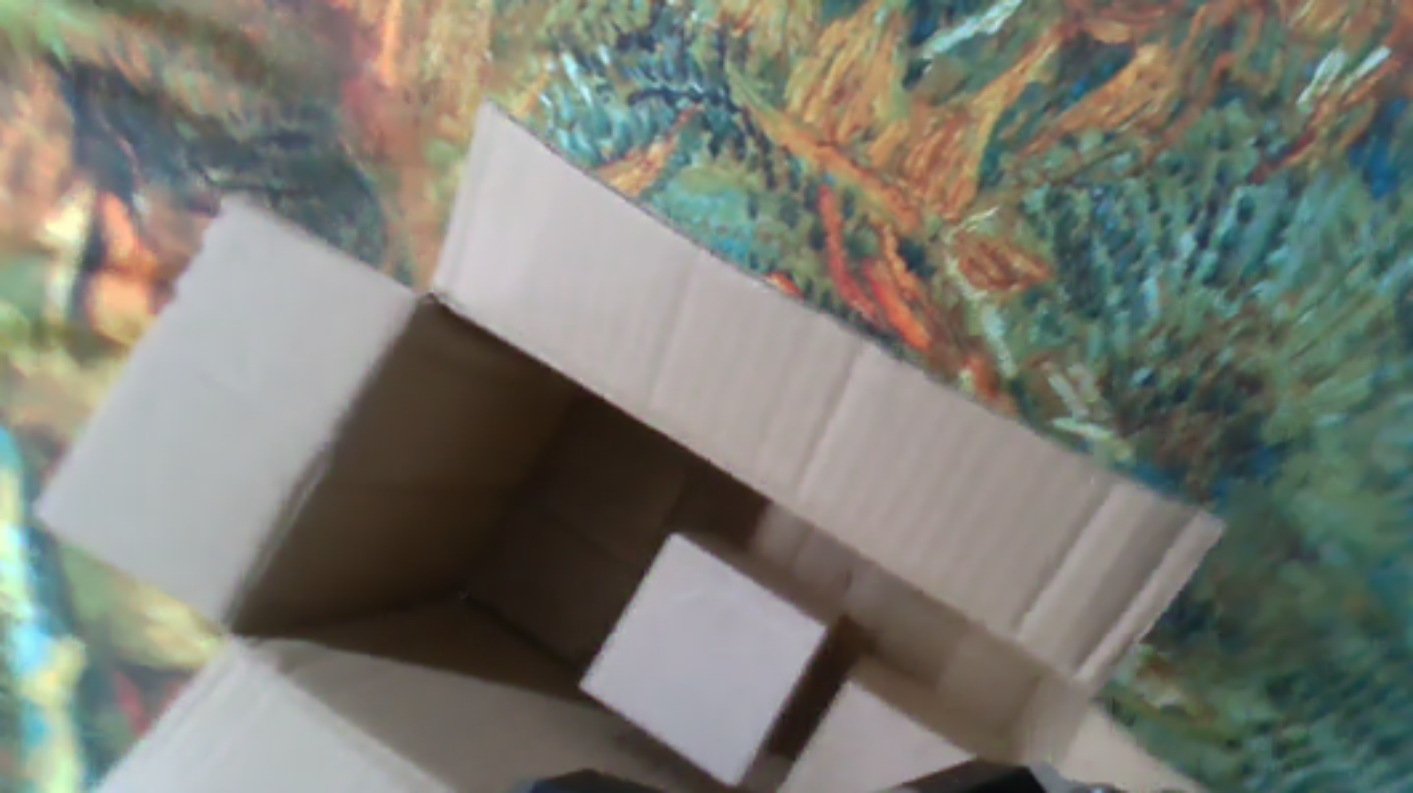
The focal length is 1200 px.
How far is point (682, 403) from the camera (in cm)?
29.8
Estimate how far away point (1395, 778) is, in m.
0.410
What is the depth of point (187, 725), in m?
0.314
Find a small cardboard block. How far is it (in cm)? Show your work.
Position in the image: (711, 658)
Opposite edges: (625, 612), (782, 707)
Size in the image = sqrt((782 - 625)^2 + (707 - 612)^2) = 184 px
True size: about 5.9 cm
Distance from the camera = focal length * true size / size in the image = 1200 * 5.9 / 184 = 38.5 cm
